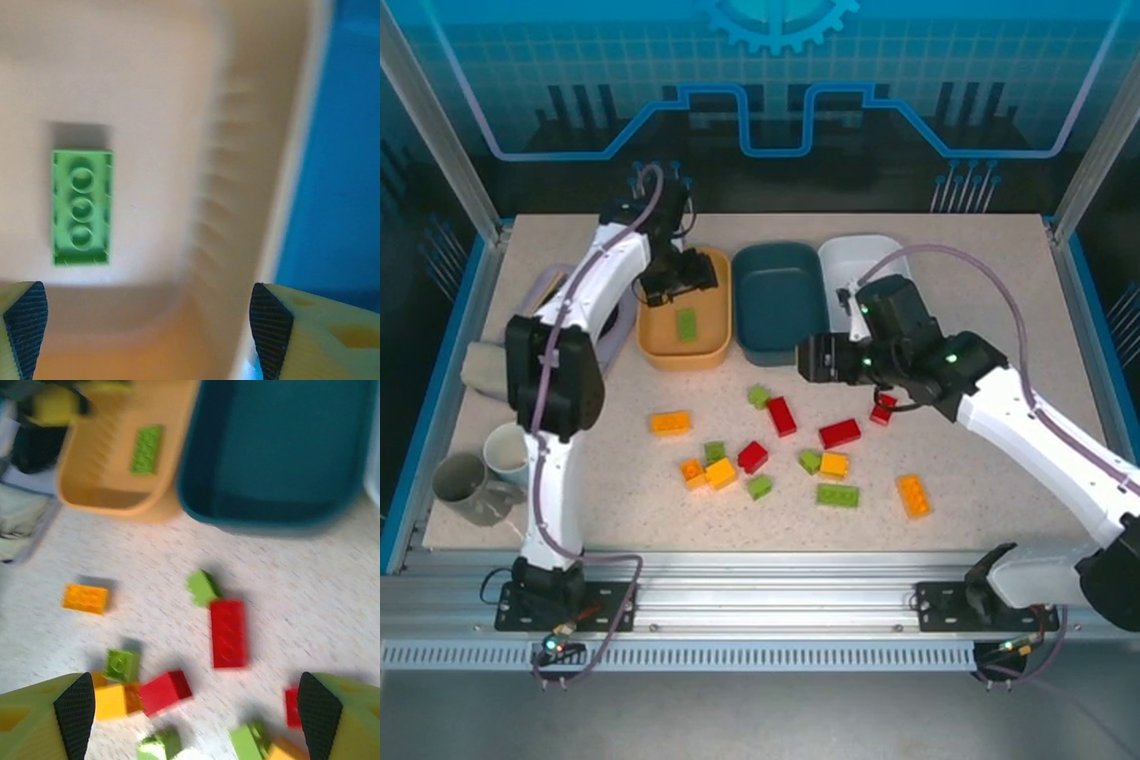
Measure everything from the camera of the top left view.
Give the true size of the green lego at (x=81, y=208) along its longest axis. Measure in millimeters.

around 64mm

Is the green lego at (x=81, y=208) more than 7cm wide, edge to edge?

no

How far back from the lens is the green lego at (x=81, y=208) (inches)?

around 6.8in

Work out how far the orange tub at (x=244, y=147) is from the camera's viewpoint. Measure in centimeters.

around 15.5cm

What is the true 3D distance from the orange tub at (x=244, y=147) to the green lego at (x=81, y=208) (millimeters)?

around 89mm

